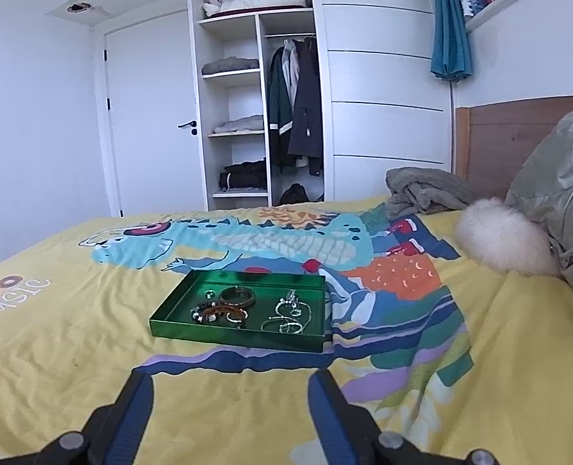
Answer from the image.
(1) Relative to the camera, is the tray at <236, 337> nearer than the spot at <123, 204>?
Solution: Yes.
(2) 1800 millimetres — is the spot at <238, 238> closer than that to the camera?
Solution: Yes.
(3) Depth to the spot at <210, 253>, please. Use a full sentence.
Solution: The distance from the camera to the spot at <210, 253> comes out to 920 millimetres.
(4) Pick the nearer of the spot at <407, 237> and the spot at <400, 160>. Answer in a sentence.
Solution: From the camera's viewpoint, the closer of the spot at <407, 237> and the spot at <400, 160> is the spot at <407, 237>.
(5) whats closer to the camera the spot at <87, 315> or the spot at <65, 292>
Answer in a sentence.
Solution: Between the spot at <65, 292> and the spot at <87, 315>, the nearer to the camera turns out to be the spot at <87, 315>.
(6) How far does the tray at <236, 337> sit from the spot at <123, 204>? Answer in a sentence.
Solution: The spot at <123, 204> and the tray at <236, 337> are 2596 millimetres apart.
